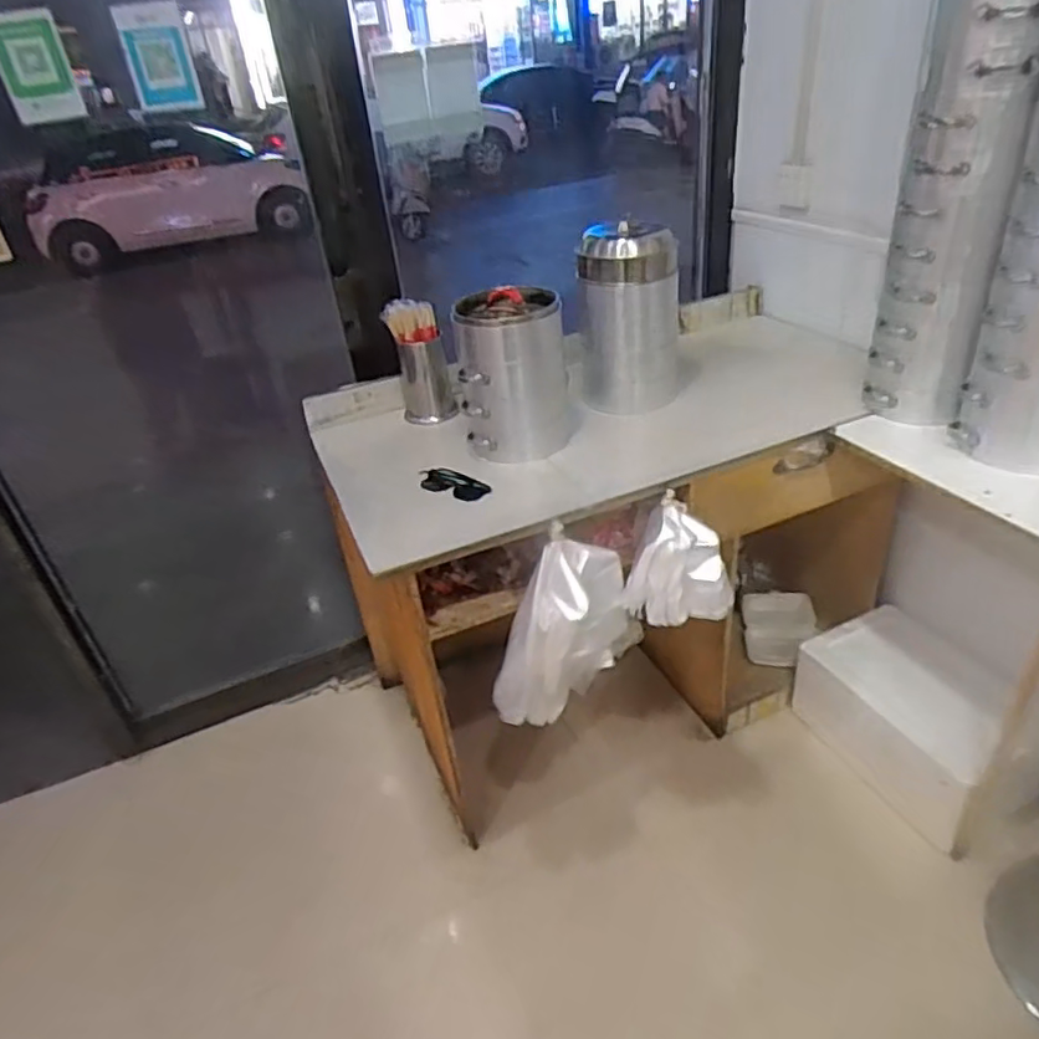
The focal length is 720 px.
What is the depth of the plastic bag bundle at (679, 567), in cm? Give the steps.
Endpoints: (671, 489), (671, 627)
Physical size ≈ 23.4 cm
Size in the image = 627 - 489 = 138 px
Depth = focal length * physical size / size in the image = 720 * 23.4 / 138 = 122.1 cm
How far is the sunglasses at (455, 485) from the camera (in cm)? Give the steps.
Endpoints: (422, 473), (490, 493)
Physical size ≈ 12.6 cm
Size in the image = sqrt((490 - 422)^2 + (493 - 473)^2) = 71 px
Depth = focal length * physical size / size in the image = 720 * 12.6 / 71 = 127.8 cm
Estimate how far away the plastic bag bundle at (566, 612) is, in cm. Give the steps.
Endpoints: (609, 548), (534, 726)
Physical size ≈ 32.7 cm
Size in the image = sqrt((609 - 534)^2 + (726 - 548)^2) = 193 px
Depth = focal length * physical size / size in the image = 720 * 32.7 / 193 = 122.0 cm
